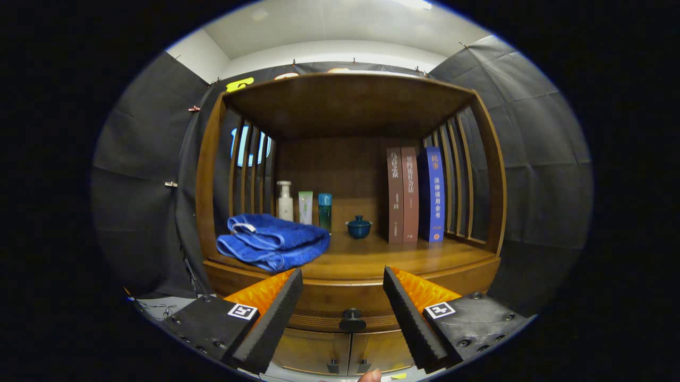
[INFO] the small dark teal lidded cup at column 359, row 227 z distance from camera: 44.3 centimetres
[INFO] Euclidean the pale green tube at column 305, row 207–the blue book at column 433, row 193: 33.3 centimetres
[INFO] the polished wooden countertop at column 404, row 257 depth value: 29.1 centimetres
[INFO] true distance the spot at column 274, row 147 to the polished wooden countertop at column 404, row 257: 54.4 centimetres
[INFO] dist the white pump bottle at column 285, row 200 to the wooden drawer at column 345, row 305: 34.9 centimetres
